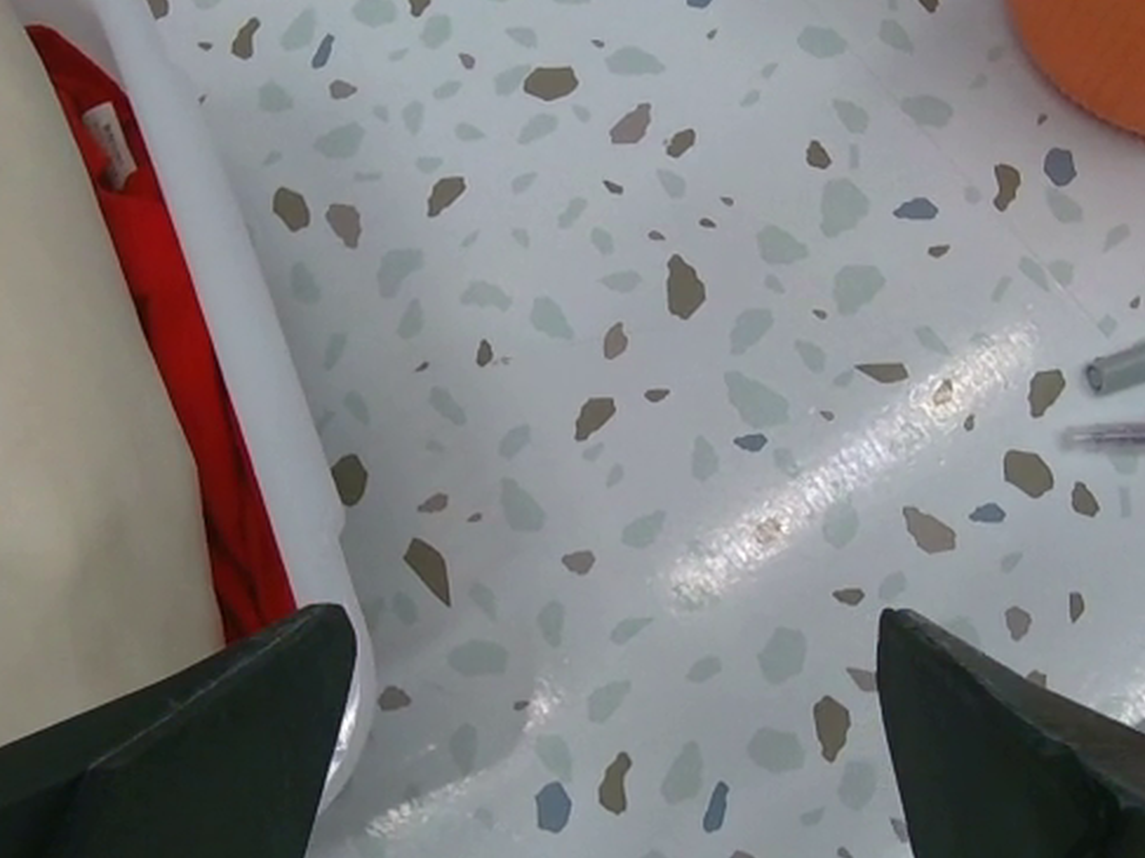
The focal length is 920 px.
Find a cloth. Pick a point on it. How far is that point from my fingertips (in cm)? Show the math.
Where the fingertips would meet: pixel (610, 626), depth ≈ 14.8 cm
Cloth: pixel (252, 586), depth ≈ 25.4 cm
Ahead = object depth − fingertip depth = 25.4 − 14.8 = 10.6 cm
Right of the fingertips ≈ -10.5 cm
Down from the fingertips ≈ 0.7 cm
Distance = √(ahead² + right² + down²) = √(10.6² + (-10.5)² + 0.7²) = 14.9 cm
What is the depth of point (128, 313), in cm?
23.0
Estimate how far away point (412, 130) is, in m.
0.36
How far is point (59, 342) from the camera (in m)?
0.21
